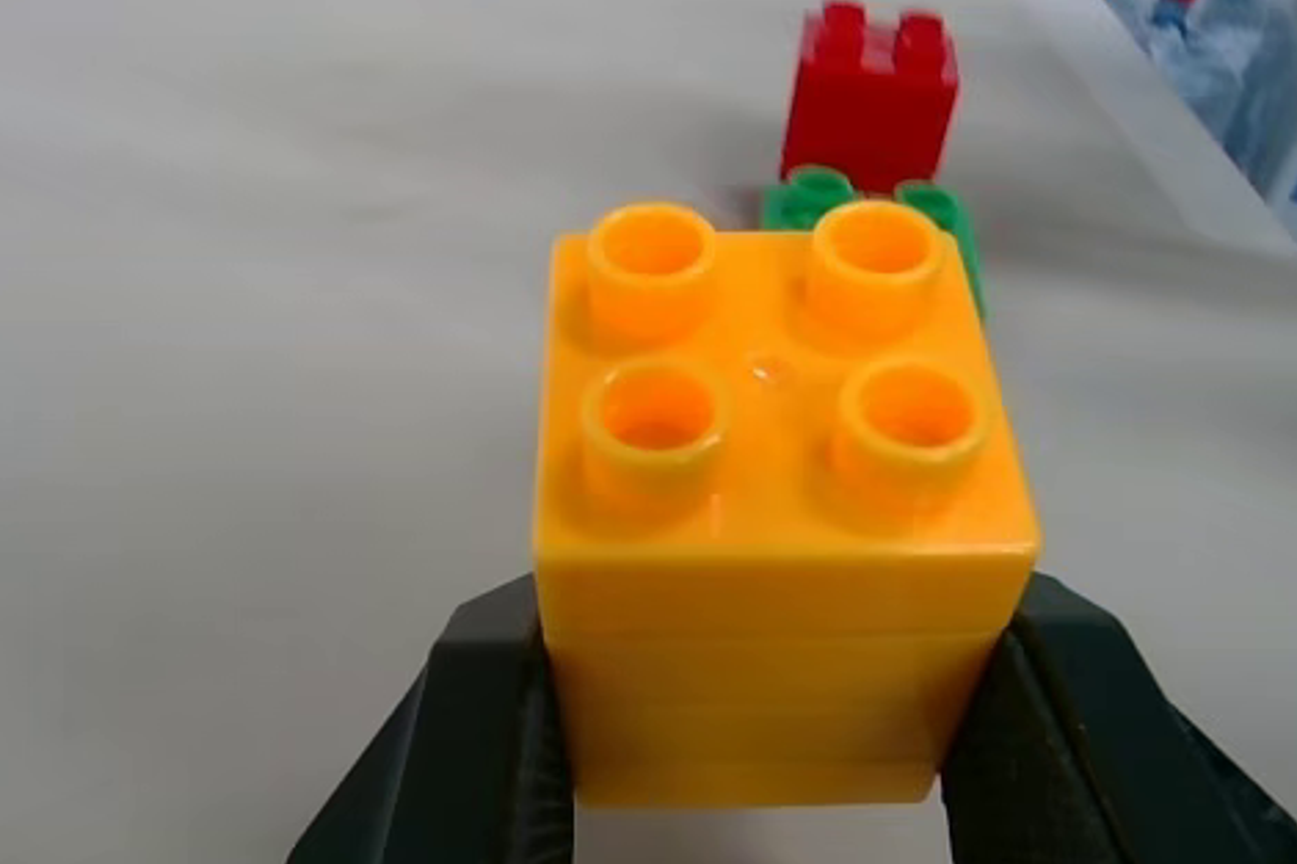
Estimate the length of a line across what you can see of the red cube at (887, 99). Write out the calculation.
Real span ≈ 2.9 cm
Opposite edges: (796, 85), (949, 110)
Span in pixels = √((949 - 796)² + (110 - 85)²) = 155 px
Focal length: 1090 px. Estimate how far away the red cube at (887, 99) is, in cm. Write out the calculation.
Distance from the camera = focal length × real span / span in pixels = 1090 × 2.9 / 155 = 20.4 cm
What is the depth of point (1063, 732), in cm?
7.0
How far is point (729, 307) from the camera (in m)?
0.084
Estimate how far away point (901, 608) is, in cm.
7.5
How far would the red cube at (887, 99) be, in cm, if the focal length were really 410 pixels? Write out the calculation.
Distance from the camera = focal length × real span / span in pixels = 410 × 2.9 / 155 = 7.7 cm
